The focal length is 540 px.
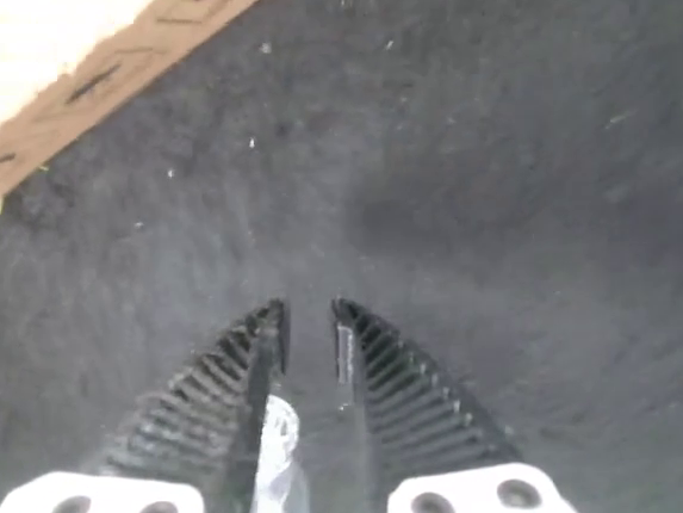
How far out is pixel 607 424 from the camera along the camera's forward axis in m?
0.154

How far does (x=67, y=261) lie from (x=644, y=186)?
0.155 metres

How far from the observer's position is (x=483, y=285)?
0.144 m

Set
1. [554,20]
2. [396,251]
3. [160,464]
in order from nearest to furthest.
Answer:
[160,464], [554,20], [396,251]

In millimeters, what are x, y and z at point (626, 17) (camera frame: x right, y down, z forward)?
(62, -52, 118)

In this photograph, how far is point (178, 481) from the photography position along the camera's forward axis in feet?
0.269

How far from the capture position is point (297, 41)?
0.420 ft

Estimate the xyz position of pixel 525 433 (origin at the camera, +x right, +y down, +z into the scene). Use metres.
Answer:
(0.053, 0.051, 0.158)

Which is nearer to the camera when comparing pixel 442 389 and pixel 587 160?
pixel 442 389

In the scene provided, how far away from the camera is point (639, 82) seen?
0.402 feet

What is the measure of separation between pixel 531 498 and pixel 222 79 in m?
0.111

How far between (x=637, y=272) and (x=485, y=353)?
0.043 m

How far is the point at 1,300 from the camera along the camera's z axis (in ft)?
0.536

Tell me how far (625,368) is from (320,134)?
103 mm

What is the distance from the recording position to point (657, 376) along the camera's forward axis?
147 mm

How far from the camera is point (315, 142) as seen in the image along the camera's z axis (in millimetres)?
136

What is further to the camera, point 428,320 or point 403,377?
point 428,320

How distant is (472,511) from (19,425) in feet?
0.538

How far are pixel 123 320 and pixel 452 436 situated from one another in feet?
0.360

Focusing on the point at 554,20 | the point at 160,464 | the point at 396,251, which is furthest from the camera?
the point at 396,251

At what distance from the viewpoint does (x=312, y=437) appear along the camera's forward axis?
16.8 cm

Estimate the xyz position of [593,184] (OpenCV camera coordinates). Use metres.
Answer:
(0.061, -0.017, 0.132)
